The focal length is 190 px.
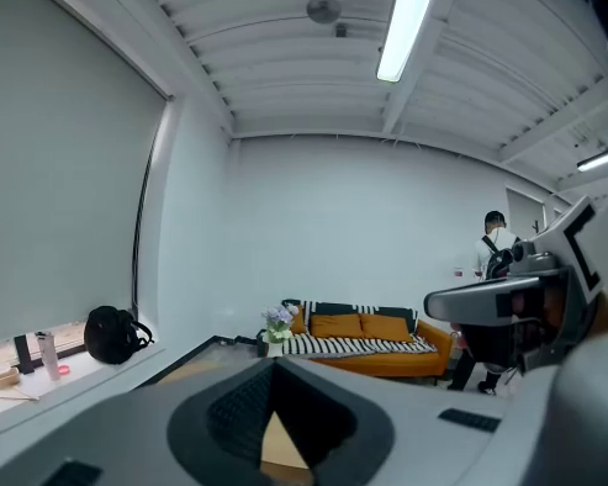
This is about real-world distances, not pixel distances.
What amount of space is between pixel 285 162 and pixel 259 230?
3.006ft

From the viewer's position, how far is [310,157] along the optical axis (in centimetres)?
228.2

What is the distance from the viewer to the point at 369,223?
2.166 meters

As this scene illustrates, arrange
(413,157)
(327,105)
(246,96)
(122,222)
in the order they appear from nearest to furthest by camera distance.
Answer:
(122,222) < (246,96) < (327,105) < (413,157)

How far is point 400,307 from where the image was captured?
202.3 cm

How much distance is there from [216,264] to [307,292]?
1.135 metres

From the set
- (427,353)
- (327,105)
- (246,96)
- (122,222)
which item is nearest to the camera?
(122,222)

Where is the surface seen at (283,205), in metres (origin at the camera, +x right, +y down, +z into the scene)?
(-0.242, -0.451, 2.216)

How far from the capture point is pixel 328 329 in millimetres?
1691

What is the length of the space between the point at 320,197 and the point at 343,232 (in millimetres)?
485

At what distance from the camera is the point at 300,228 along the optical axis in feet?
7.148

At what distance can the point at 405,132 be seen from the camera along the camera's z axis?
2.118 meters

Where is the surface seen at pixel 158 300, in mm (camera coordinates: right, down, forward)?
(-1098, 416, 1106)

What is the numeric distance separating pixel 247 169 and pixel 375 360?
2509 millimetres

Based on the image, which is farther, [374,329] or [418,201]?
[418,201]

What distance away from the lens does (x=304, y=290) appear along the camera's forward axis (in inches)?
82.53

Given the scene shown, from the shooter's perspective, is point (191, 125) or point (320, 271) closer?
point (191, 125)

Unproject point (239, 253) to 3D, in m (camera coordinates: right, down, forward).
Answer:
(-0.770, 0.117, 2.158)

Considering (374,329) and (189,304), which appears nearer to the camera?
(189,304)

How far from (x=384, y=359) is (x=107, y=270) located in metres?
2.247

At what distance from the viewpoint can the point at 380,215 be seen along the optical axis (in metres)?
2.173

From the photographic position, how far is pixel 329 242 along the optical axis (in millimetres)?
2152

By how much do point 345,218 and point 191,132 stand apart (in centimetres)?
183.2
